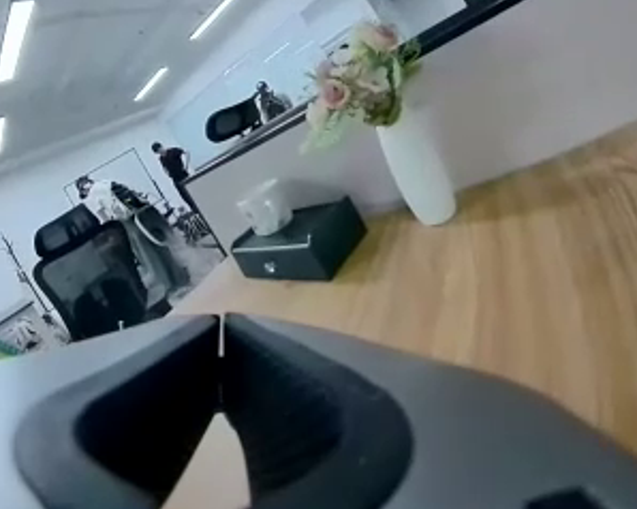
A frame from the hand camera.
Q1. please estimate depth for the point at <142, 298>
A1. Around 1.333 m.

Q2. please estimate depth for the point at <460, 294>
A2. Around 0.376 m.

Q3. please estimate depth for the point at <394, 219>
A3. Around 0.596 m.

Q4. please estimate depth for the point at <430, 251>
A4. Around 0.469 m.

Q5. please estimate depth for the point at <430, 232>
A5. Around 0.509 m.

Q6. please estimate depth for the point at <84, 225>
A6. Around 1.249 m.

